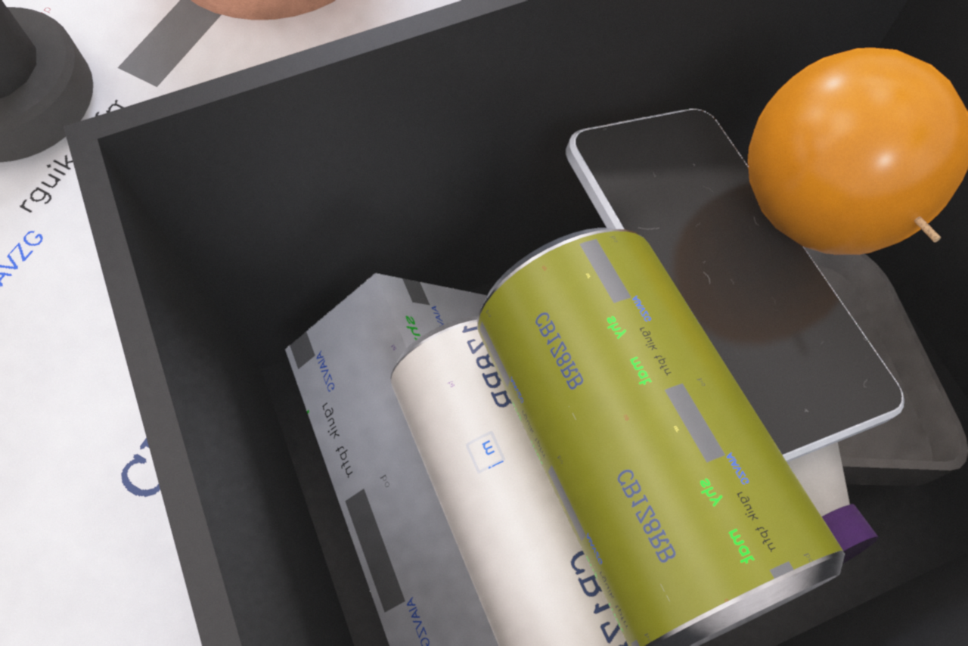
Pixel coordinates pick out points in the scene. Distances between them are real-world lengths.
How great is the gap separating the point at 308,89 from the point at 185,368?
0.104m

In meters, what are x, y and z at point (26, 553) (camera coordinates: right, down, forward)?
(-0.240, 0.121, 0.425)

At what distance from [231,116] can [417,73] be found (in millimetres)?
68

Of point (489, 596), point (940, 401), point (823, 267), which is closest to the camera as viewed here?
point (489, 596)

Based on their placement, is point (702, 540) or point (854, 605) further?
point (854, 605)

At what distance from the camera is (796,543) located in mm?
210

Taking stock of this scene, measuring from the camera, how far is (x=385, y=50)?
0.927 ft

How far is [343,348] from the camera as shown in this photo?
1.205 feet

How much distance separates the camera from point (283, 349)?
1.488ft

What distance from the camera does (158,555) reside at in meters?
0.425

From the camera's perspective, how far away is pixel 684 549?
211 millimetres

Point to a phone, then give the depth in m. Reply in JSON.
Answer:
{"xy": [739, 276], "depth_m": 0.310}

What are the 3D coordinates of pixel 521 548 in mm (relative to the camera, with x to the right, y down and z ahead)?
(12, 73, 263)

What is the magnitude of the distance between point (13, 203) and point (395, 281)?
0.297 meters

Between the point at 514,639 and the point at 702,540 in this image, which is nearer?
the point at 702,540

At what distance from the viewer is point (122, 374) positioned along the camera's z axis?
0.465 meters

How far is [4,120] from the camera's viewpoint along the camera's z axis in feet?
1.617

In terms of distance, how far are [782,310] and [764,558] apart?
0.413ft
